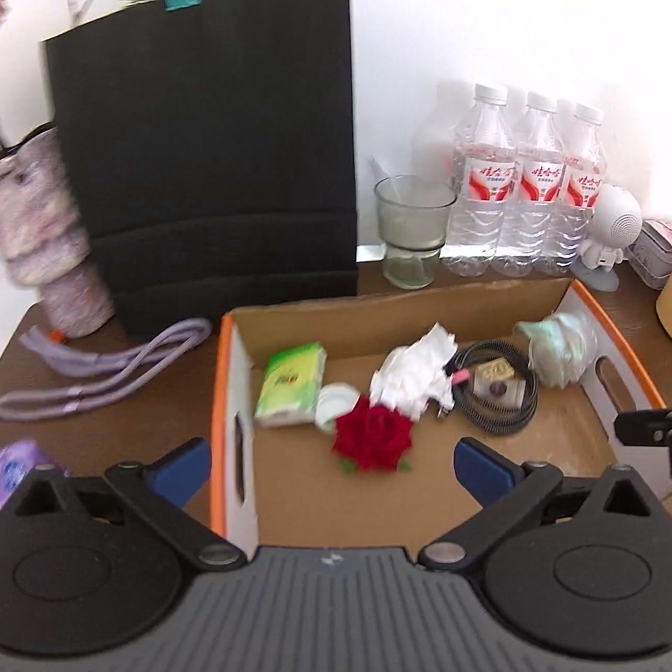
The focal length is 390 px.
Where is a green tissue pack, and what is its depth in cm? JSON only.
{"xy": [291, 384], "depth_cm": 29.8}
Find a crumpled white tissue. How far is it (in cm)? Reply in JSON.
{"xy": [413, 370], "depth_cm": 30.1}
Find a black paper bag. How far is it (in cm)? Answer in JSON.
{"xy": [211, 155], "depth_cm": 26.1}
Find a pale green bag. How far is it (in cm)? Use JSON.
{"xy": [560, 349], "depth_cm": 28.9}
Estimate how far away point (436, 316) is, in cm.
32.7
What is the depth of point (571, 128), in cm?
31.2
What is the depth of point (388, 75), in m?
0.31
